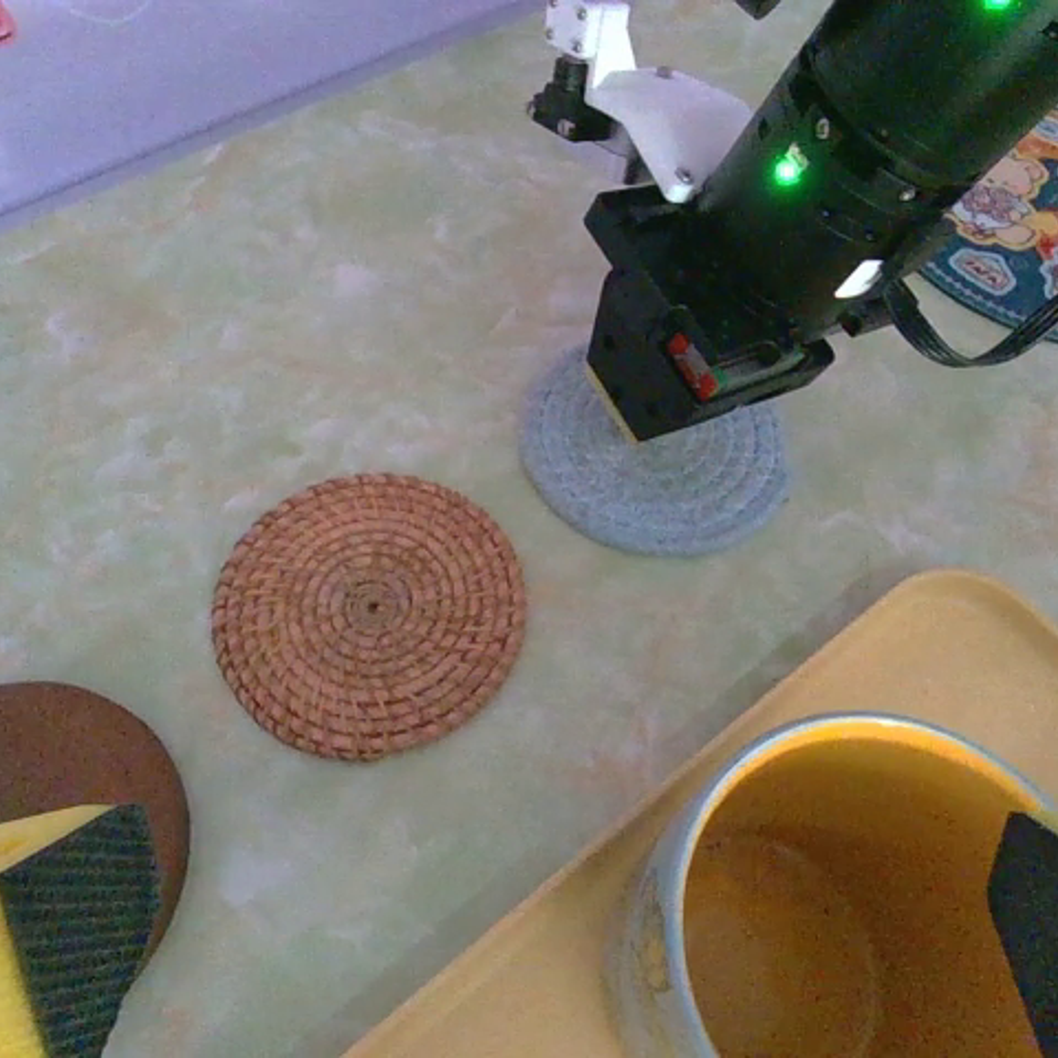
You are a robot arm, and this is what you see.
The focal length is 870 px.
> If arms enter from the left and right edges of the photo and the nearer arm always does the grasp, should the left arm take the patterned coaster at pixel x=695, y=490?
1. yes
2. no
2. no
> A person stands in front of the camera, facing it. Which of their hands, left or right, is farther from the yellow tray at pixel x=953, y=655?
1. right
2. left
1. right
